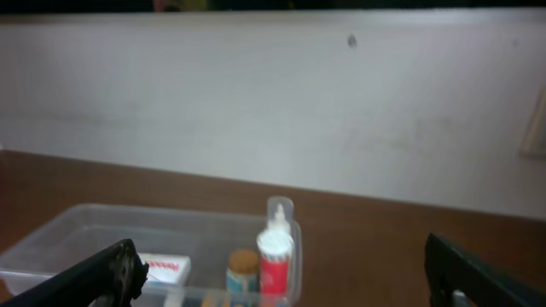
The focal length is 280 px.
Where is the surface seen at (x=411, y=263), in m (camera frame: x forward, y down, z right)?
(0.431, 0.175, 0.221)

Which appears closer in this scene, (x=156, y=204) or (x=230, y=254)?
(x=230, y=254)

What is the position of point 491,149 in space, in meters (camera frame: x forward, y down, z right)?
(0.540, -0.006, 0.436)

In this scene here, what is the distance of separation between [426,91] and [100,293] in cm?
59.8

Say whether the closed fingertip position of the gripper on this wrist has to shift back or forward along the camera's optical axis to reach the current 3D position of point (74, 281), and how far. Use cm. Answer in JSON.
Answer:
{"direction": "back", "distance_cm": 2.9}

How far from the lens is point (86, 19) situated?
66.2cm

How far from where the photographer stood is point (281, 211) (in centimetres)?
31.9

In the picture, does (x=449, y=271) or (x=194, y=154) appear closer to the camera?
(x=449, y=271)

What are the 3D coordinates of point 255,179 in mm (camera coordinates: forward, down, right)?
(697, 68, -38)

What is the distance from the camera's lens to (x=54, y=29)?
69.4 cm

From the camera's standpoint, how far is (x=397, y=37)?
0.515 meters

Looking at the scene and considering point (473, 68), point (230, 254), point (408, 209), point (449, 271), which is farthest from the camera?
point (408, 209)

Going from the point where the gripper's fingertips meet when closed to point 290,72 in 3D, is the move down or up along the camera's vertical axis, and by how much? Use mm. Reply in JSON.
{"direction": "up", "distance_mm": 205}

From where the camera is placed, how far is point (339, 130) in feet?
1.975

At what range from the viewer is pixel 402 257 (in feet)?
1.459

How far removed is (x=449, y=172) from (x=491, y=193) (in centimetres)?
9.5

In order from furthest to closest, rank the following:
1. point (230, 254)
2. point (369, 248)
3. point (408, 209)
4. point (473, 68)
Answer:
point (408, 209)
point (473, 68)
point (369, 248)
point (230, 254)

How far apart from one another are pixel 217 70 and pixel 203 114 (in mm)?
114

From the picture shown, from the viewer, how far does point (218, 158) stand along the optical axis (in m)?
0.702

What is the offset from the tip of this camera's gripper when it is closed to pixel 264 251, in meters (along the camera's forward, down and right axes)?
(0.162, 0.057, -0.006)

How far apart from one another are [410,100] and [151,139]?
0.627 metres

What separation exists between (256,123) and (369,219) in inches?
12.61

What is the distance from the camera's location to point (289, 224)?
0.325 meters

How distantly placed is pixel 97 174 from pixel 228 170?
341mm

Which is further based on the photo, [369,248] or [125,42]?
[125,42]

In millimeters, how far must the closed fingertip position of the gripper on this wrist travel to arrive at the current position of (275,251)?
170

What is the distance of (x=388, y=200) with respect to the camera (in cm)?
61.8
